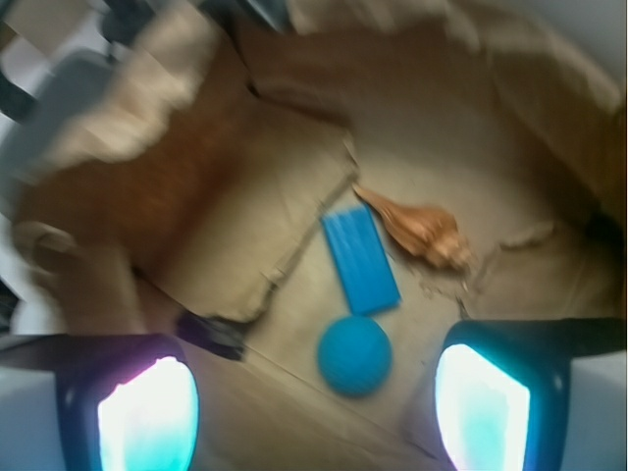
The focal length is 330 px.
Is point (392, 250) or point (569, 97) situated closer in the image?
point (569, 97)

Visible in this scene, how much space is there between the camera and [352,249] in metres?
0.19

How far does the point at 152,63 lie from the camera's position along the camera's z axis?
12.5cm

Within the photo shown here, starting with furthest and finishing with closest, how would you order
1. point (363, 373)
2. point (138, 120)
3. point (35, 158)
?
point (35, 158)
point (363, 373)
point (138, 120)

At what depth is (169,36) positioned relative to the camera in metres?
0.12

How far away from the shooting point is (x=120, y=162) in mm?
125

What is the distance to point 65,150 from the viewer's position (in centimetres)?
11.0

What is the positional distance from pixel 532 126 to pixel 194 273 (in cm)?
21.3

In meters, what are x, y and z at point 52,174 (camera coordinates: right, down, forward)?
(-0.084, -0.023, 0.105)

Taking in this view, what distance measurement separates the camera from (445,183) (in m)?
0.20

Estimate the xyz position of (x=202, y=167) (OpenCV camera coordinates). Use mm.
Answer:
(-65, -50, 220)

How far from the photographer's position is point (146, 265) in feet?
0.72

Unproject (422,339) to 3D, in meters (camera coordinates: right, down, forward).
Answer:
(0.073, 0.058, 0.188)

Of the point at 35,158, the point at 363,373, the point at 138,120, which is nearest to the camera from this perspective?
the point at 138,120

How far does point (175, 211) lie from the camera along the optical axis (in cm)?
21.8

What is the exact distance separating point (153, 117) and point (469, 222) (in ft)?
0.59

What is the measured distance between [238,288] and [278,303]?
0.03 metres

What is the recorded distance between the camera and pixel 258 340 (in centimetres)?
19.9

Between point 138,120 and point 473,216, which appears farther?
point 473,216

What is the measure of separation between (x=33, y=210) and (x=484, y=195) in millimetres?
226

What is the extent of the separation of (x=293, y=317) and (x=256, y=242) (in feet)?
0.17

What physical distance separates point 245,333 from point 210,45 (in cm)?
15.5

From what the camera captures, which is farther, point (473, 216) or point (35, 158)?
point (35, 158)
